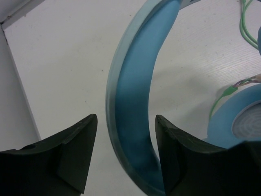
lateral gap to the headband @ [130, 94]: right by 5 mm
